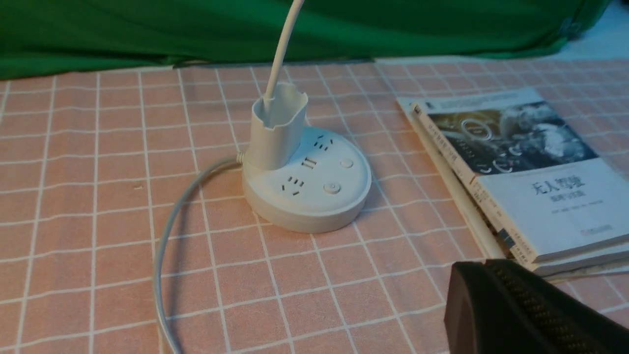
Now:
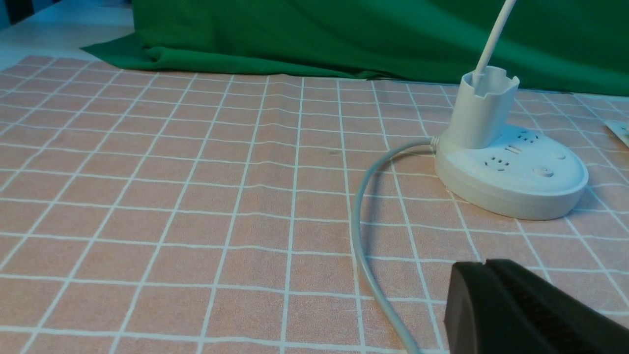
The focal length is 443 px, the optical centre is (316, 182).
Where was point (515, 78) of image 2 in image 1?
[304, 94]
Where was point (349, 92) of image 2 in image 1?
[153, 90]
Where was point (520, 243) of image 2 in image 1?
[313, 262]
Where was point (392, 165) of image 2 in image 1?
[200, 190]
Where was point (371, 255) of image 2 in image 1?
[177, 315]
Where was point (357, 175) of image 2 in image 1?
[163, 212]
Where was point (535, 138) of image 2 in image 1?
[330, 144]
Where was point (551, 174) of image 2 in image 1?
[338, 190]
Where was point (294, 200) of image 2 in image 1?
[94, 262]
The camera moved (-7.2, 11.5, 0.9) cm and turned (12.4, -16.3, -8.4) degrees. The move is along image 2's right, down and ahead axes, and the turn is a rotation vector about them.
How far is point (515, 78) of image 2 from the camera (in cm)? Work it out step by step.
Same point in image 1: (304, 94)
Lens distortion: small
Without the rotation = (304, 94) rotated by (-12.4, 16.3, 8.4) degrees = (438, 199)
Disparity in y = 199 - 78 = 121 px
Pixels from centre = 199 - 182 = 17 px
Depth = (focal length * move down - pixels from centre * move ahead) / disparity = (443 * 11.5 - 17 * 0.9) / 121 = (5094.5 - 15.3) / 121 = 5079.2 / 121 = 42.0 cm
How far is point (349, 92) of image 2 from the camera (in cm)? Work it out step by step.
Same point in image 1: (153, 90)
Lens distortion: small
Without the rotation = (153, 90) rotated by (-12.4, 16.3, 8.4) degrees = (295, 178)
Disparity in y = 178 - 92 = 86 px
Pixels from centre = 178 - 182 = -4 px
Depth = (focal length * move down - pixels from centre * move ahead) / disparity = (443 * 11.5 - (-4) * 0.9) / 86 = (5094.5 - (-3.6)) / 86 = 5098.1 / 86 = 59.3 cm
